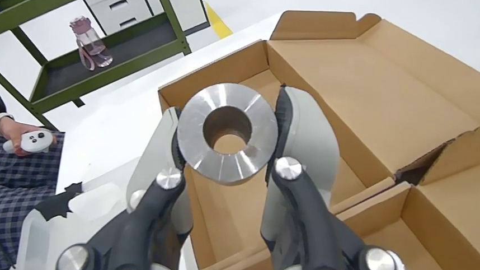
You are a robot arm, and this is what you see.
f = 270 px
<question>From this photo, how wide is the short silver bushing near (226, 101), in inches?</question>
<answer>About 1.6 inches</answer>
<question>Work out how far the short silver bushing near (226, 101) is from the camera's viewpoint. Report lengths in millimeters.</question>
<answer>About 110 millimeters</answer>
